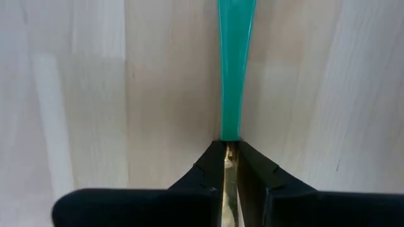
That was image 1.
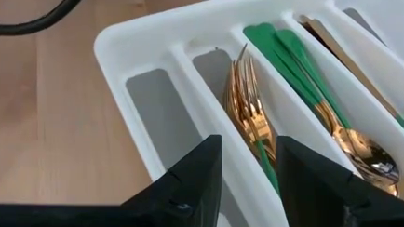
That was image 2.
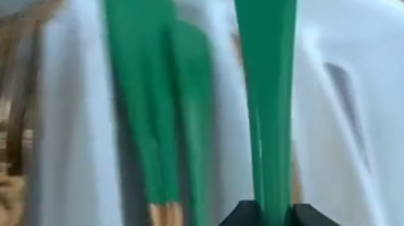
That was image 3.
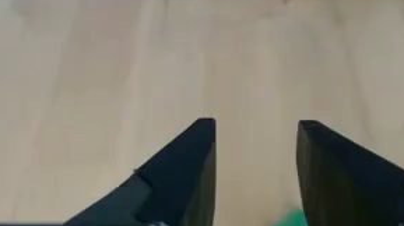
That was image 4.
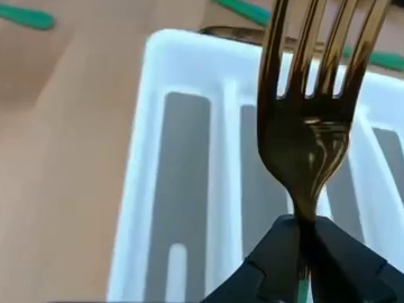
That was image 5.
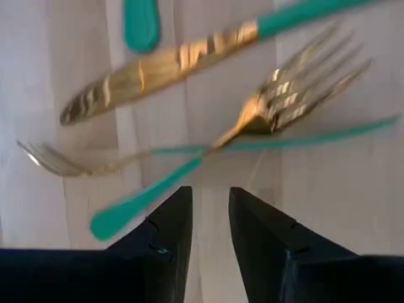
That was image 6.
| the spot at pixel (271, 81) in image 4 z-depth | 27.5 cm |
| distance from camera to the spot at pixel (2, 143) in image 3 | 12.2 cm |
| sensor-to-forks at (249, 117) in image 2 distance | 21.8 cm |
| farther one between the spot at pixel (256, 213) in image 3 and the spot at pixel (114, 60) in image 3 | The spot at pixel (114, 60) in image 3 |
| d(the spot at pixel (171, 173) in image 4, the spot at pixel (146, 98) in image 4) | 19.4 cm |
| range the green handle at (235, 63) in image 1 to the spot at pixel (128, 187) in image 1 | 8.4 cm |
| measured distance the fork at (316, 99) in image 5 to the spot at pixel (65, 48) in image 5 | 25.2 cm |
